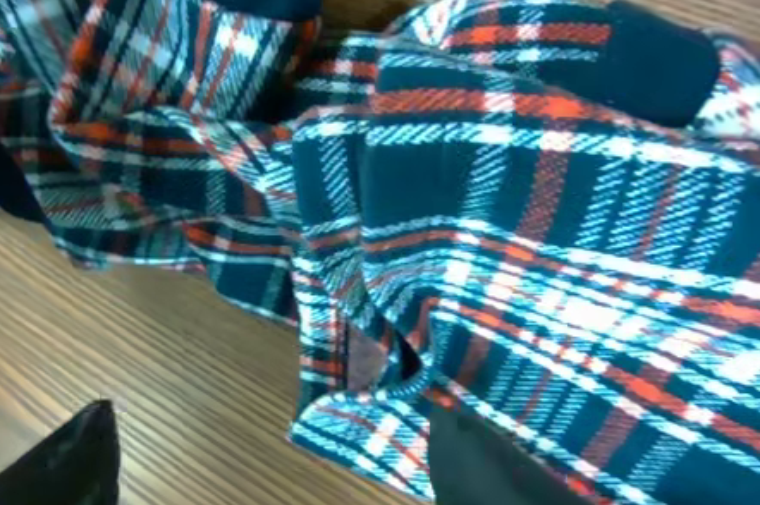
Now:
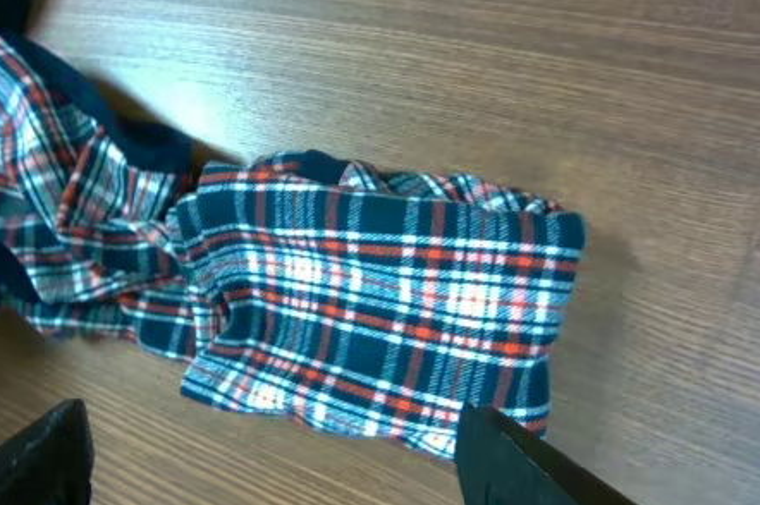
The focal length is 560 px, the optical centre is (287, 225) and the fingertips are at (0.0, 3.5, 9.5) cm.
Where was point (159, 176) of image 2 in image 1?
[259, 23]
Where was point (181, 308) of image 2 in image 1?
[284, 246]
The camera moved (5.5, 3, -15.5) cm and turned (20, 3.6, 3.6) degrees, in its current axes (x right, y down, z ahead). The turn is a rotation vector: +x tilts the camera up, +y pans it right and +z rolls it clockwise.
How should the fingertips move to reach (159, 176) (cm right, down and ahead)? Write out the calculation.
Same point in image 1: (259, 23)
Lens distortion: small
With the camera's turn undone = (259, 23) rotated by (-20, -3.6, -3.6) degrees = (220, 229)
Shift in x = 220 - 159 = 61 px
Pixels from centre = 220 - 287 = -67 px
Depth = (focal length * move right - pixels from centre * move ahead) / shift = (560 * 5.5 - (-67) * (-15.5)) / 61 = (3080 - 1038.5) / 61 = 2041.5 / 61 = 33.5 cm
Right of the camera = (x - centre x) * depth / focal length = (159 - 287) * 33.5 / 560 = -7.7 cm
Down from the camera = (y - centre y) * depth / focal length = (176 - 225) * 33.5 / 560 = -2.9 cm
From the fingertips = (right, down, depth) - fingertips = (-7.7, -2.9, 33.5) - (0.0, 3.5, 9.5) = (-7.7, -6.4, 24.0) cm
Would the fingertips close on that exact spot? no
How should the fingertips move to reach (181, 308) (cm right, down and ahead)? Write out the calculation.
Same point in image 1: (284, 246)
Lens distortion: small
With the camera's turn undone = (284, 246) rotated by (-20, -3.6, -3.6) degrees = (255, 455)
Shift in y = 455 - 308 = 147 px
Pixels from centre = 455 - 225 = 230 px
Depth = (focal length * move down - pixels from centre * move ahead) / shift = (560 * 3 - 230 * (-15.5)) / 147 = (1680 - (-3565)) / 147 = 5245 / 147 = 35.7 cm
Right of the camera = (x - centre x) * depth / focal length = (181 - 287) * 35.7 / 560 = -6.8 cm
Down from the camera = (y - centre y) * depth / focal length = (308 - 225) * 35.7 / 560 = 5.3 cm
From the fingertips = (right, down, depth) - fingertips = (-6.8, 5.3, 35.7) - (0.0, 3.5, 9.5) = (-6.8, 1.8, 26.2) cm
Would the fingertips close on that exact spot? no
